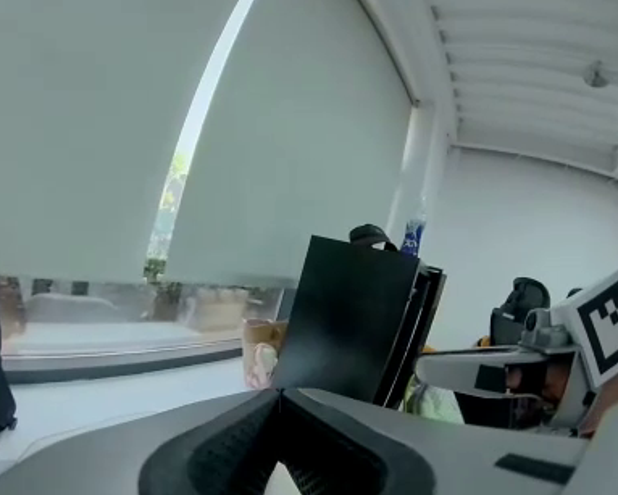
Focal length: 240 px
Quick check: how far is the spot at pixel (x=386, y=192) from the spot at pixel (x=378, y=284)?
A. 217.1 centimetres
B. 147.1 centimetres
B
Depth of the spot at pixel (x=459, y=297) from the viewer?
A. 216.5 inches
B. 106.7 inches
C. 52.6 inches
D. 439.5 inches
B
